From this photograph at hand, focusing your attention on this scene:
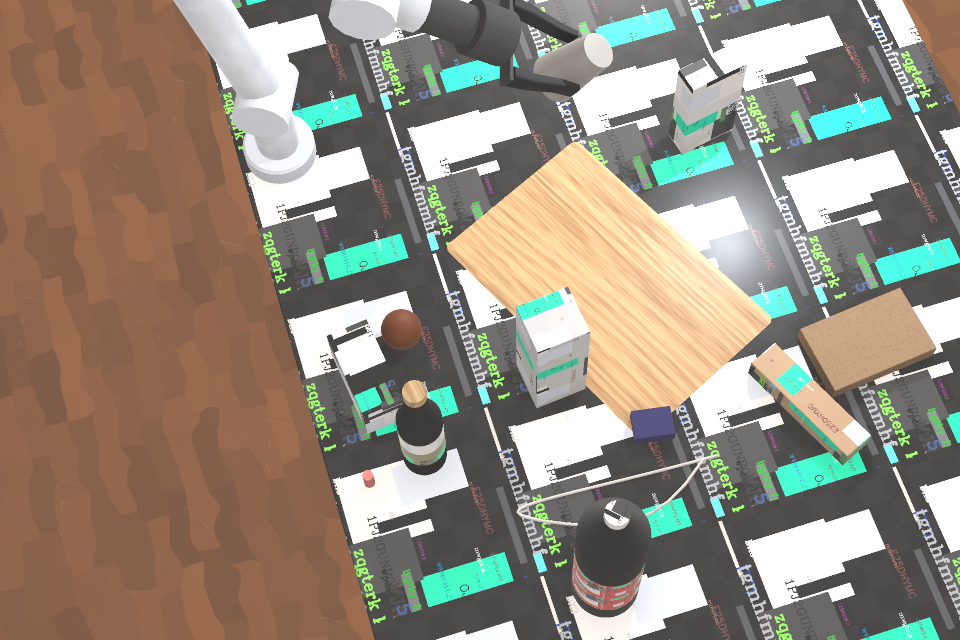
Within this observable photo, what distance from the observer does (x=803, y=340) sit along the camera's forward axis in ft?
7.279

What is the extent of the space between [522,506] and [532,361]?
0.203 m

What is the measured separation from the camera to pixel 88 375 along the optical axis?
10.062 ft

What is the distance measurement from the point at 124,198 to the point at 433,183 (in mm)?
1085

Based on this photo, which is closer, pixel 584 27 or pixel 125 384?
pixel 584 27

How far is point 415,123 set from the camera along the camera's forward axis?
7.861 ft

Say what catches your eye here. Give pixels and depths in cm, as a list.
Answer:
- box (866, 342): 220.3 cm
- bottle (420, 430): 202.9 cm

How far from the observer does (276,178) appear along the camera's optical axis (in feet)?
7.680

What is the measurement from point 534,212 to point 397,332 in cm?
28.9

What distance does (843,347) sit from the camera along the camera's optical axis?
7.220 feet

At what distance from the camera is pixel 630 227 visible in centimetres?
231.4

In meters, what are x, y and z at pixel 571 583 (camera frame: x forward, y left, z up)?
(2.102, -0.120, -0.345)

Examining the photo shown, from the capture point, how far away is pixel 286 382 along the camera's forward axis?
3051mm

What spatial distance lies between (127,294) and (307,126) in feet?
3.020

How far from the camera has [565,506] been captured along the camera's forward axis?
2145mm

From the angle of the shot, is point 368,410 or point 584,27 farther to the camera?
point 584,27

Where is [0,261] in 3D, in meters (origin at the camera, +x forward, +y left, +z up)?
(3.173, 0.948, 0.116)

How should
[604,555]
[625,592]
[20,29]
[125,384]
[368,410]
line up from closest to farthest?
1. [604,555]
2. [625,592]
3. [368,410]
4. [125,384]
5. [20,29]
